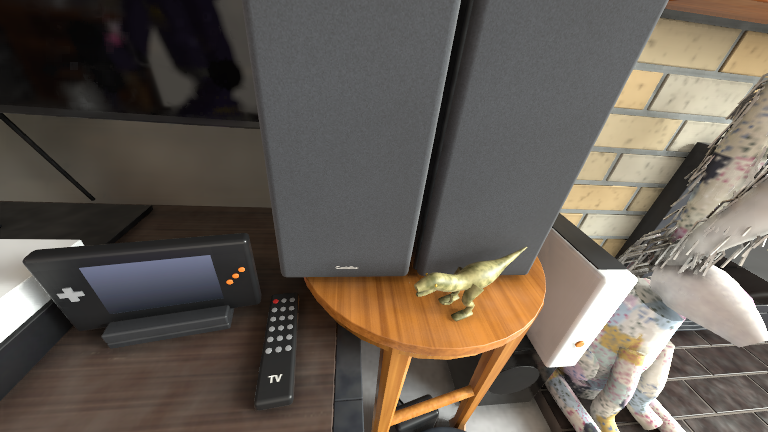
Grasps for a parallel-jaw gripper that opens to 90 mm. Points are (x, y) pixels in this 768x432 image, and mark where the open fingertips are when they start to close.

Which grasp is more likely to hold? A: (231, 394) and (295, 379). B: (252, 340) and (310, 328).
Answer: B

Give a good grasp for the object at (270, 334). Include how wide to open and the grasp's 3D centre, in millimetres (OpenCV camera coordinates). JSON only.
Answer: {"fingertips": [[256, 348], [305, 341]], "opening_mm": 63, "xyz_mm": [-140, 176, 372]}

